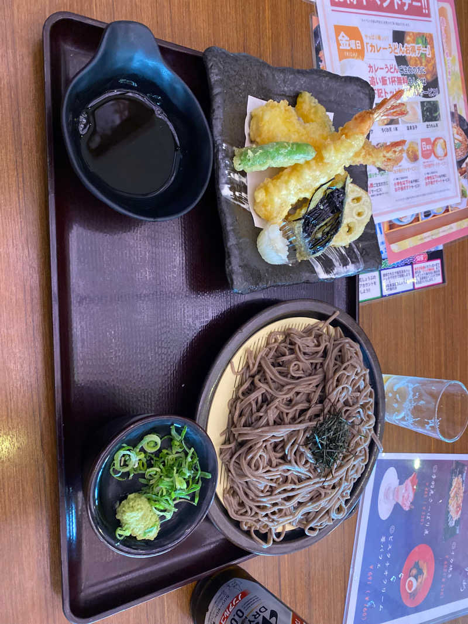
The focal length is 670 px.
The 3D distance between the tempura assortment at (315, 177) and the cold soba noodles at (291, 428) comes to 8 inches.
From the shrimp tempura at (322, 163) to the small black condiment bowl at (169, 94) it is 5 inches.
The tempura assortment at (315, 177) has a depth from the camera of 21 inches.
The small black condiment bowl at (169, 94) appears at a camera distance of 19 inches.
